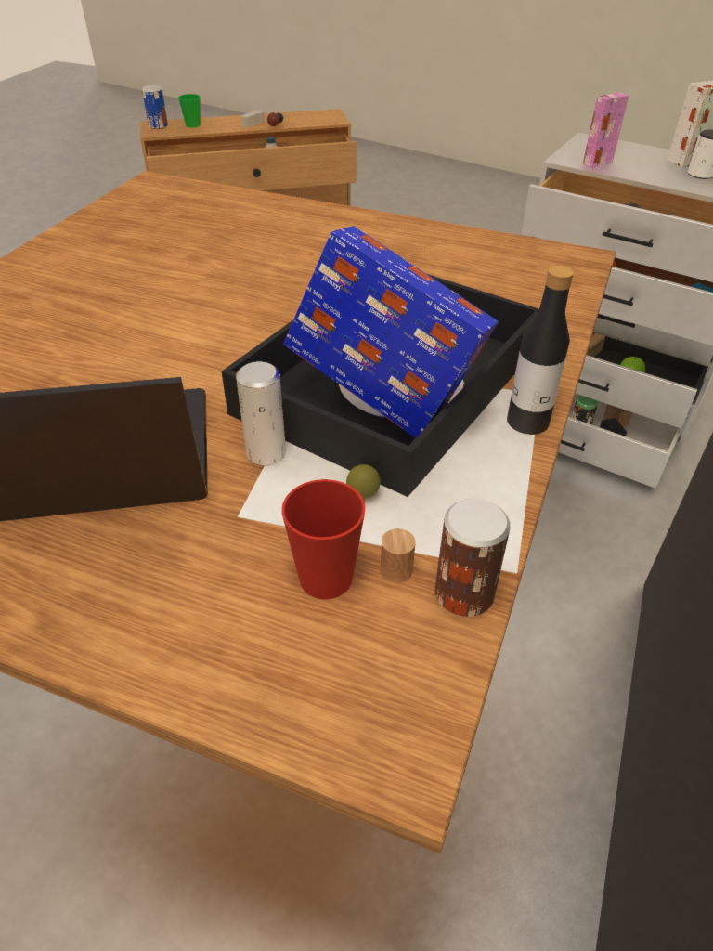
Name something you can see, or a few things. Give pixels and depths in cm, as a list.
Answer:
- bottle (541, 358): 91.6 cm
- box (386, 330): 89.7 cm

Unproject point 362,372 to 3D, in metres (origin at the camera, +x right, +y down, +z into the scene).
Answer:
(0.008, -0.134, 0.937)

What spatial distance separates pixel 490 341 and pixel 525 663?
3.111ft

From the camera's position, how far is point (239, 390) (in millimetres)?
877

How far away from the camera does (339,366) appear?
0.949 meters

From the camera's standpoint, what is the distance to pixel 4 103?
5039mm

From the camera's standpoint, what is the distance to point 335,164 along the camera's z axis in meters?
2.439

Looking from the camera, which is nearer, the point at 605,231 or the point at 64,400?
the point at 64,400

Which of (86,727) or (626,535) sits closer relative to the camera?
(86,727)

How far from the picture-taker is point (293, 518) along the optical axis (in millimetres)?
770

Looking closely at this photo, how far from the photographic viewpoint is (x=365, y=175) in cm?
412.1

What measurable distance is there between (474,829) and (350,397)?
3.303ft

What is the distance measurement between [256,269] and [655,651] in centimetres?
115.4

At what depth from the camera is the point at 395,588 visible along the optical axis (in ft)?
2.642

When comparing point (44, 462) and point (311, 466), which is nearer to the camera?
point (44, 462)

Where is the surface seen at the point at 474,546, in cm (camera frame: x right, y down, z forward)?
(11.5, 6.9, 69.5)

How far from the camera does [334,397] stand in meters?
1.056

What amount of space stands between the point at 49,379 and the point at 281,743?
70.0 cm
